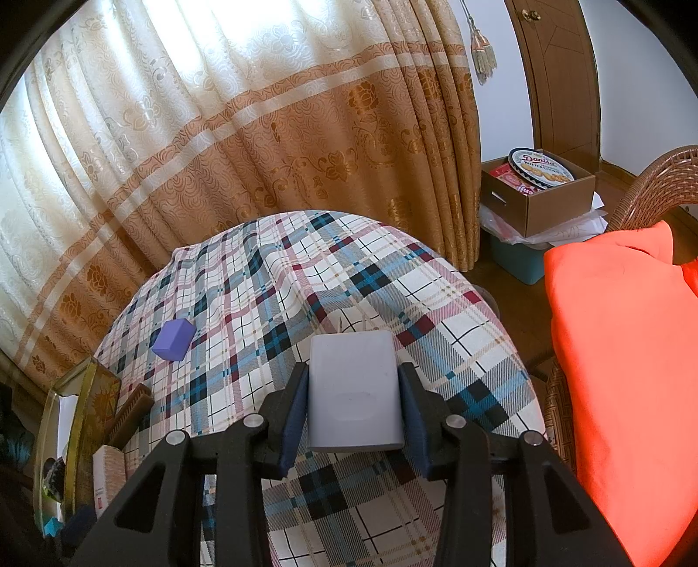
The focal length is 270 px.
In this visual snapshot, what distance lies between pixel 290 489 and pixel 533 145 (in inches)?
51.41

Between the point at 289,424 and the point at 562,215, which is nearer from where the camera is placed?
the point at 289,424

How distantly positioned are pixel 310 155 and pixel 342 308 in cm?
51.3

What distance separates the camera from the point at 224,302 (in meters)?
0.238

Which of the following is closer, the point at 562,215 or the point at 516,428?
the point at 516,428

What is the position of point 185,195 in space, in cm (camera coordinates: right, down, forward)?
(-33.1, -21.0, 43.0)

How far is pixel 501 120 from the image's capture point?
2.269 ft

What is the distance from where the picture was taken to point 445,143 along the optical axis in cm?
54.3

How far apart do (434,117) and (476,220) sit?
355 millimetres

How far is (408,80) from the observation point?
0.422 metres

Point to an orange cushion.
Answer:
(624,371)

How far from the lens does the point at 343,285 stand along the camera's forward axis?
0.186m

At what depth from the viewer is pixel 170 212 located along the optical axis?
431 millimetres

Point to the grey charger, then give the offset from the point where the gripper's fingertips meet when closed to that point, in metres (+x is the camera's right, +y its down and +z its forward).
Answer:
(354, 393), offset (0.000, 0.001, -0.025)

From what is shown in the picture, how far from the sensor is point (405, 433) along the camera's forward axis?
0.308 ft

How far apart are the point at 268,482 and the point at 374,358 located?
9.2 centimetres

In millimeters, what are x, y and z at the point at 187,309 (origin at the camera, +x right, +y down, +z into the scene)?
(-185, 9, 262)

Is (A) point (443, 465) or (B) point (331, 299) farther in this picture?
(B) point (331, 299)

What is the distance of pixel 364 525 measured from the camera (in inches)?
3.37
